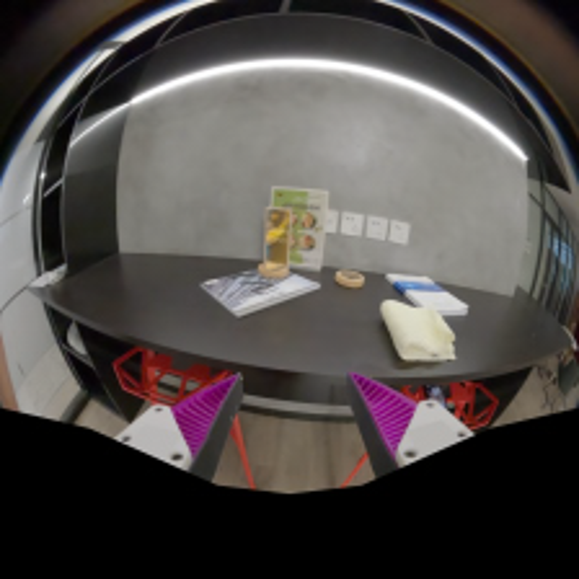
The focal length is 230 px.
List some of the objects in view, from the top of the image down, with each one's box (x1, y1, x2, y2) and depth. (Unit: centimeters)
- magazine: [271, 186, 328, 271], 79.2 cm
- yellow picture stand: [258, 207, 292, 279], 68.8 cm
- white wall socket: [326, 209, 339, 233], 84.5 cm
- white wall socket: [341, 212, 364, 235], 84.2 cm
- white wall socket: [367, 215, 388, 240], 83.3 cm
- white wall socket: [388, 220, 411, 246], 82.8 cm
- round wooden object: [258, 261, 290, 279], 73.4 cm
- round wooden object: [336, 269, 364, 290], 75.1 cm
- magazine: [202, 269, 321, 318], 62.7 cm
- blue and white book: [385, 274, 468, 315], 70.8 cm
- cream folded cloth: [380, 300, 455, 362], 43.4 cm
- red metal chair: [114, 346, 256, 489], 67.0 cm
- red metal chair: [401, 385, 426, 403], 65.3 cm

